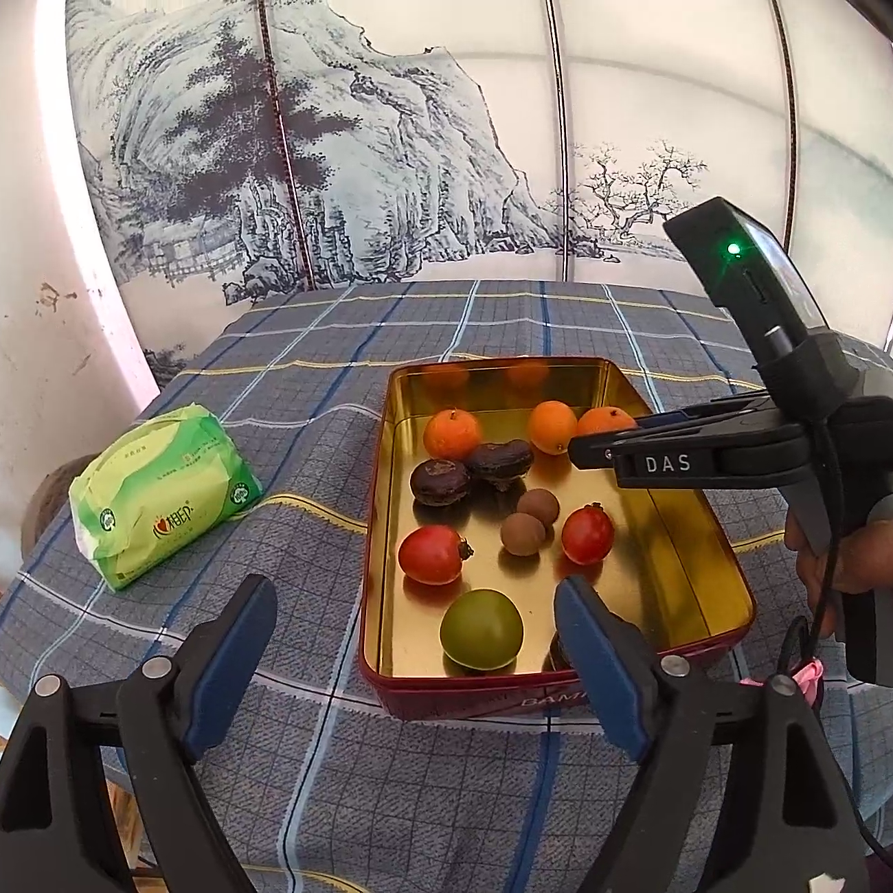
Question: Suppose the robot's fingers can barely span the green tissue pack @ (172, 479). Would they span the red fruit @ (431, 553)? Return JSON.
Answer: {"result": "yes"}

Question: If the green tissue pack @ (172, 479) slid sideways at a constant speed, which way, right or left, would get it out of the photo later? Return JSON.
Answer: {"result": "right"}

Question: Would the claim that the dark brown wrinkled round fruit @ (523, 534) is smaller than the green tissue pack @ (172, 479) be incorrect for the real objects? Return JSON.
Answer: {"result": "no"}

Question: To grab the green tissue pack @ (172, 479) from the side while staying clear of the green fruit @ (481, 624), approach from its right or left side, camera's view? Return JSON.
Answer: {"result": "left"}

